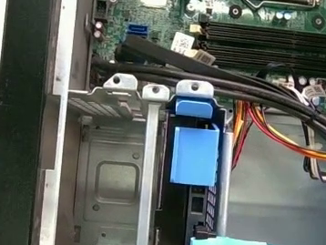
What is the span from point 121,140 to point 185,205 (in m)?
0.159

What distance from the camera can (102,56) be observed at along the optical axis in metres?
0.308

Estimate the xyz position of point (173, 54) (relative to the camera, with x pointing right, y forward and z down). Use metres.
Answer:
(0.007, 0.241, -0.045)

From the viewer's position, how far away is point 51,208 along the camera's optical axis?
15.4 cm

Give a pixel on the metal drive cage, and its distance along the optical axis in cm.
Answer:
(115,182), 31.6 cm

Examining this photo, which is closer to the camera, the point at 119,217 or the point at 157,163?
the point at 157,163

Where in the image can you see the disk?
[191,158]

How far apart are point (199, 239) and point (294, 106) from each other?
13.1 cm

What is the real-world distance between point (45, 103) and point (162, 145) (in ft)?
0.187

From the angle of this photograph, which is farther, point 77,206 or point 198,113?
point 77,206

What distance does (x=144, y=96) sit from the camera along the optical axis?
0.166 meters

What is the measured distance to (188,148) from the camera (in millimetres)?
166

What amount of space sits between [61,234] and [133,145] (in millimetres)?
98

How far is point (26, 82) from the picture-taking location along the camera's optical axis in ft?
0.491

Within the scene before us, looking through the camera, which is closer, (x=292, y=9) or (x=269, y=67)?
(x=269, y=67)

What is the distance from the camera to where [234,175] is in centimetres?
32.2

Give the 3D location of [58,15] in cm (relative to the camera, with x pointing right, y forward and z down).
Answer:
(-4.4, 15.8, -4.5)

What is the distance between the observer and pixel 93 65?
0.299 metres

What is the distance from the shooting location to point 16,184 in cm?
14.7
